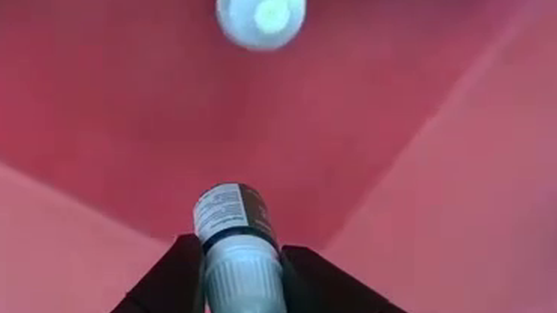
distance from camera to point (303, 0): 9.8 cm.
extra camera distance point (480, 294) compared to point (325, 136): 3.5 cm.
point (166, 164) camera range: 14.4 cm.
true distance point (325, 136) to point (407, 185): 3.3 cm.
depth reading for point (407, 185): 16.3 cm.
